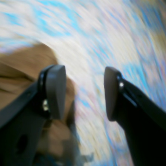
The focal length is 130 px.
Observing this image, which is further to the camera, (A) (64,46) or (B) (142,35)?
(B) (142,35)

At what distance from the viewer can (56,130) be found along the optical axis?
0.748 ft

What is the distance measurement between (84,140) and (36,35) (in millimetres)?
236

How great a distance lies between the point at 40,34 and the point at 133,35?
0.907ft

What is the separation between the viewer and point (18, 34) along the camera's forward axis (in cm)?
24.0

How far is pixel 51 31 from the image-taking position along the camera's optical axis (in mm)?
269

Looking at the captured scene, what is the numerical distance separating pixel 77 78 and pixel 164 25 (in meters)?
0.43

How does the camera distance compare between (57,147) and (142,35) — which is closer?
(57,147)

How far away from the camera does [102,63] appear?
31.3 cm

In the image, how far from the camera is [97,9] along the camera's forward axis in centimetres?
33.8

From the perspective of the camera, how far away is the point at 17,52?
0.735ft

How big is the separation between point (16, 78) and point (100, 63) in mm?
192

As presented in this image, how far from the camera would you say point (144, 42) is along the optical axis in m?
0.40

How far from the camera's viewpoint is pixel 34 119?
0.08 m

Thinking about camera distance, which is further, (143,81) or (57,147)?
(143,81)

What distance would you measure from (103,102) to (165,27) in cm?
40.9

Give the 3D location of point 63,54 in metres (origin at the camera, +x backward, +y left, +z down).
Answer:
(-0.272, 0.042, -0.061)

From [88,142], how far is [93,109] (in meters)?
0.07

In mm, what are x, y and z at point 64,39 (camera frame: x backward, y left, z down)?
(-280, 40, -96)

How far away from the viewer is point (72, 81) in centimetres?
27.0

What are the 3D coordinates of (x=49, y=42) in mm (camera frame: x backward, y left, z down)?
(-264, 69, -85)
